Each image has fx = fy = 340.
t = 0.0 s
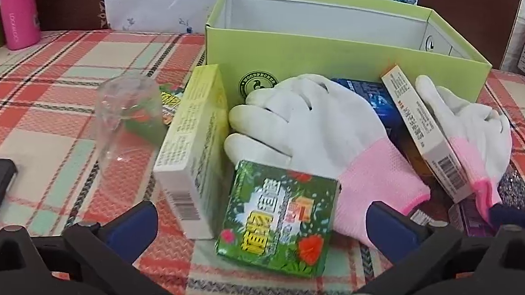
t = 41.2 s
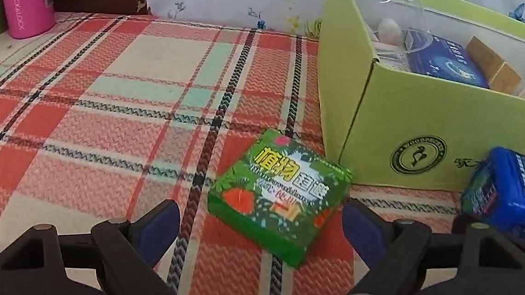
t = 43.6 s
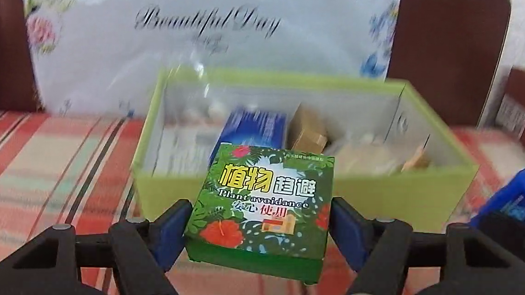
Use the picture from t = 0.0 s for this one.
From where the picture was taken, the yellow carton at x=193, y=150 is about 0.195 meters away.
